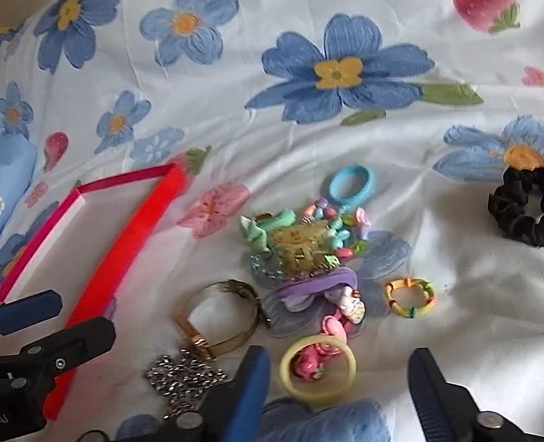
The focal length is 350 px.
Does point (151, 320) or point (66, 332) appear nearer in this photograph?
point (66, 332)

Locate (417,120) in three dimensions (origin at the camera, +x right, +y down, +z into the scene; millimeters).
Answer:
(153, -114, 341)

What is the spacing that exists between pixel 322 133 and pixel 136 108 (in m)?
0.423

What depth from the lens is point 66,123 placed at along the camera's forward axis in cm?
67.9

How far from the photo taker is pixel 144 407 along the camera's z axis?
0.184 metres

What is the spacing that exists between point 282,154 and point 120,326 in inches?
9.12

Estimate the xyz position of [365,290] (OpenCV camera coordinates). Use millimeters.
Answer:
(57, 42, 203)

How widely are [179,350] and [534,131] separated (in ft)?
1.236

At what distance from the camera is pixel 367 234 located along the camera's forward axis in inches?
9.42

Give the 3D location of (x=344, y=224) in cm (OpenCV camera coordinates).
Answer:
(5.4, 0.2, 25.4)

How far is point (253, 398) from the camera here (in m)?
0.092

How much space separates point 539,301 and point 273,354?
0.516 ft

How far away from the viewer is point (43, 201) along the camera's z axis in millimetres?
617

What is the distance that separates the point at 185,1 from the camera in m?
0.518

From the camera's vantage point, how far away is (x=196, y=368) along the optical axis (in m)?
0.197

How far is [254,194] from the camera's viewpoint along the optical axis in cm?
33.2

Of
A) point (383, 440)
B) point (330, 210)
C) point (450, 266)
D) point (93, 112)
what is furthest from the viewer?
point (93, 112)

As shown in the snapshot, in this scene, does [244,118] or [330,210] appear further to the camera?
[244,118]

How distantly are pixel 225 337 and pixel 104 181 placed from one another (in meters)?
0.327

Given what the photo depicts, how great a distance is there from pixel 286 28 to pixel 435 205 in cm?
43.6

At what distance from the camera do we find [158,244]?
0.328 m

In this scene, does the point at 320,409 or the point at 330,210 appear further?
the point at 330,210

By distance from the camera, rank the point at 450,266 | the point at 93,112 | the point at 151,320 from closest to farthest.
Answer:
the point at 450,266, the point at 151,320, the point at 93,112
